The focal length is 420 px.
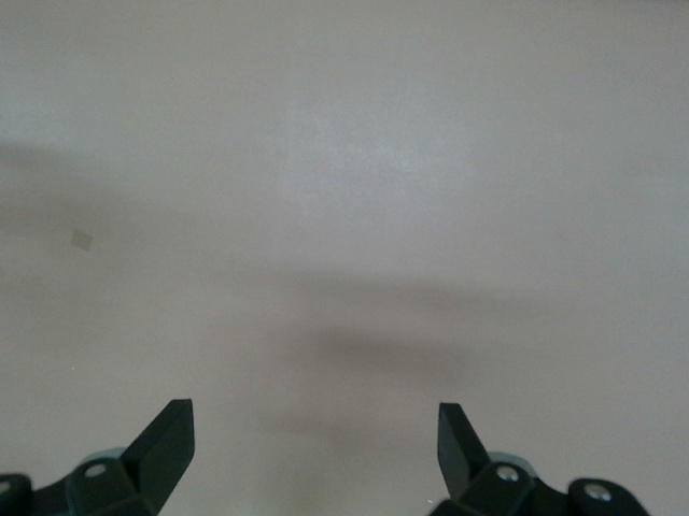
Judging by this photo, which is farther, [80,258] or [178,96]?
[80,258]

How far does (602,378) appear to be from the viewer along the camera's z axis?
560mm

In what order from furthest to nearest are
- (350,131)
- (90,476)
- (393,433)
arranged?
1. (393,433)
2. (350,131)
3. (90,476)

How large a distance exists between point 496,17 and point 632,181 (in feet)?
0.887

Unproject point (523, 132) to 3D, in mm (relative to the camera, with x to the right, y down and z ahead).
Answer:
(227, -163, 532)

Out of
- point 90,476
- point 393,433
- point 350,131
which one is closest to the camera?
point 90,476

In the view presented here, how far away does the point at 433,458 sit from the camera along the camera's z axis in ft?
1.935

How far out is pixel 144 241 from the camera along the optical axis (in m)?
0.586

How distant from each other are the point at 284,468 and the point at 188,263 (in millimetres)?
329

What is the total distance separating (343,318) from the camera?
57.7cm

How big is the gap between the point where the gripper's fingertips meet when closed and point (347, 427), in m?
0.467

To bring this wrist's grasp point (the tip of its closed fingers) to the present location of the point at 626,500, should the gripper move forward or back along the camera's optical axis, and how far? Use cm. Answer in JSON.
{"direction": "back", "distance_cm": 7.1}

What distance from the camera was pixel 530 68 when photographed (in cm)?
52.2

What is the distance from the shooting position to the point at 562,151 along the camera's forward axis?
1.741 feet

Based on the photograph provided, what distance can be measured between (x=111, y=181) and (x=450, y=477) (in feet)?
1.984

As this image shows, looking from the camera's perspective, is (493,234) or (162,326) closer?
(493,234)

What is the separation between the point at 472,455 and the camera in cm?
11.4

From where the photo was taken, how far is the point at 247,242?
574 millimetres

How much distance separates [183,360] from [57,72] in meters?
0.437

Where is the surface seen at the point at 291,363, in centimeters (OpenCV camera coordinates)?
(-7.9, 14.8, 59.0)

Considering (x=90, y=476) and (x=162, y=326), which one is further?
(x=162, y=326)

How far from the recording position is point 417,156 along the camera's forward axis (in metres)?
0.545

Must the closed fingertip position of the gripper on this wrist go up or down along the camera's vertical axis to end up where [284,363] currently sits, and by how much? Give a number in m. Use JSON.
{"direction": "down", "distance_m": 0.088}

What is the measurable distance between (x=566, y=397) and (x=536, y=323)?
0.372 feet

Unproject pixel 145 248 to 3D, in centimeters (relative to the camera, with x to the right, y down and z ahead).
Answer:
(-28.5, -1.5, 58.7)

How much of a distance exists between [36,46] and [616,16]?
759 millimetres

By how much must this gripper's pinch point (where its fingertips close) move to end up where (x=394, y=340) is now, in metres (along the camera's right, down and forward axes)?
(0.076, 0.051, 0.411)
